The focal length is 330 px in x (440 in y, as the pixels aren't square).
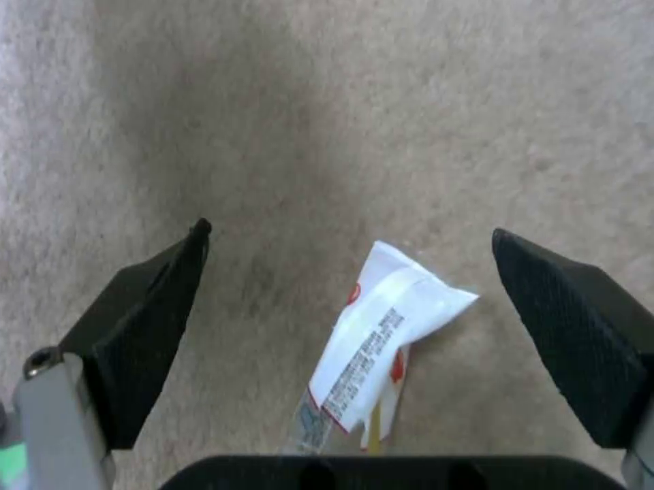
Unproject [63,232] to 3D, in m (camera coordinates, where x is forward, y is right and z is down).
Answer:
(0.253, -0.203, -0.008)

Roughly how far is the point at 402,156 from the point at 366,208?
30 mm

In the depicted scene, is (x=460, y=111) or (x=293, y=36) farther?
(x=293, y=36)

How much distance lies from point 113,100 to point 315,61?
0.161 meters

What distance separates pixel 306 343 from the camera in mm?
195

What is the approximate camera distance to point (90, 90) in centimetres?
25.7

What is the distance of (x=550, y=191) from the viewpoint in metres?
0.167

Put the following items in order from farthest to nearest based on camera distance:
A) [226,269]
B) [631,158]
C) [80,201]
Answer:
[80,201] > [226,269] > [631,158]

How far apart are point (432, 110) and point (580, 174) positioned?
0.077 metres

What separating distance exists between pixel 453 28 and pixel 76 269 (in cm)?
28.5

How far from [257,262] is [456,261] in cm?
11.7

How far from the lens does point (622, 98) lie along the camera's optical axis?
162 millimetres

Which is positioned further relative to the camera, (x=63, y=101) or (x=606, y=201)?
(x=63, y=101)

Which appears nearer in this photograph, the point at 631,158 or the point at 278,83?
the point at 631,158

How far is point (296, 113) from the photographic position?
0.684ft

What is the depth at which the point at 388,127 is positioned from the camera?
19.2 cm

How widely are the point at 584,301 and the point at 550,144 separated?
114 mm

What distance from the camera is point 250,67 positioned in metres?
0.220

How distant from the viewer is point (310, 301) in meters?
0.196

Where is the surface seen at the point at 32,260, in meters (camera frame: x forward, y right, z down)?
(0.258, -0.231, 0.008)

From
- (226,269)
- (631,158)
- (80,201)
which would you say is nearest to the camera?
(631,158)

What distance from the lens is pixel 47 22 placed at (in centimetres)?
27.1

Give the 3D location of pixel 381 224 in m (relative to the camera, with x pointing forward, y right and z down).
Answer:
(0.189, 0.030, -0.009)
